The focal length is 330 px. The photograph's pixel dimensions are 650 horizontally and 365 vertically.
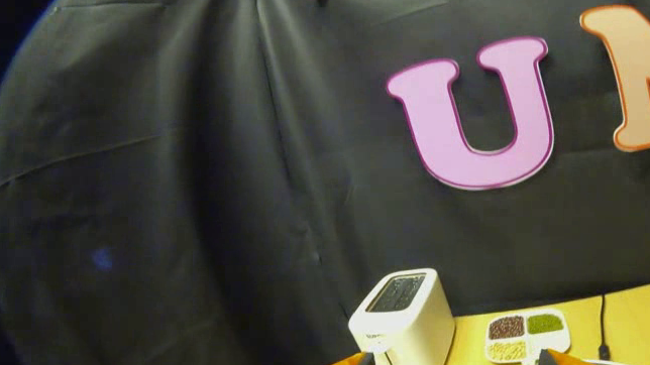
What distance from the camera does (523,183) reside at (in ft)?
1.556

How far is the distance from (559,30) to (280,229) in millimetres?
693

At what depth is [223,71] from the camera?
0.678 m

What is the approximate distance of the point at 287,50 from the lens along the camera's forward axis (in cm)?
71.4

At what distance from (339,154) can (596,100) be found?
506mm

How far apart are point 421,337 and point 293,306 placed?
0.327 meters

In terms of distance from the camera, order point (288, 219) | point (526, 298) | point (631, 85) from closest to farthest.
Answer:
point (631, 85) < point (526, 298) < point (288, 219)

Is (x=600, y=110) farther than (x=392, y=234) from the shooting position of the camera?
No

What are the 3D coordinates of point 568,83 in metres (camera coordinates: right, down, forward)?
(0.370, -0.201, 0.390)

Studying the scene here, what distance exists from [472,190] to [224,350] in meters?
0.589

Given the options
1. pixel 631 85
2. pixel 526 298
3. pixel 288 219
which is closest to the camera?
pixel 631 85

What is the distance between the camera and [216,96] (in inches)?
25.97

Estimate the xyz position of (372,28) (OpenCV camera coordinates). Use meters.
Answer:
(0.066, -0.351, 0.582)

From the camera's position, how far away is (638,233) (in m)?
0.367

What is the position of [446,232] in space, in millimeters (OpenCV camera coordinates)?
(233, 110, 583)

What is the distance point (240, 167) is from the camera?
0.670 meters

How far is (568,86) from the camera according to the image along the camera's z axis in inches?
15.40

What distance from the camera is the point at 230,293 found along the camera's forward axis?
22.80 inches

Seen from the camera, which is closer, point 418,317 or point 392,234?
point 418,317

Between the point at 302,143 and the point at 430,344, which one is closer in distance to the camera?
the point at 430,344

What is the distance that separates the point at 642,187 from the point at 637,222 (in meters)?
0.080

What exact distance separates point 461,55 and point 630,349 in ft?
2.104

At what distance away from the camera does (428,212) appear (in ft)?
1.951
